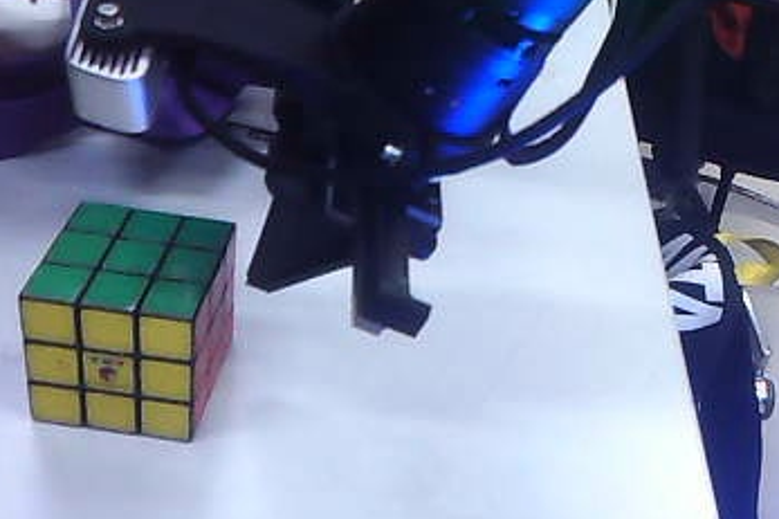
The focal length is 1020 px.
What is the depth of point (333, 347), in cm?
41.4
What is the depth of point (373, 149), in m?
0.307
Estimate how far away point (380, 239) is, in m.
0.288
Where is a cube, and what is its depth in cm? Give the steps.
Pixel: (124, 308)
Edges: (109, 431), (141, 210)
Size in the image = √((141 - 109)² + (431 - 210)²) = 223 px
True size ≈ 7.8 cm
Distance = focal length × true size / size in the image = 1020 × 7.8 / 223 = 35.7 cm
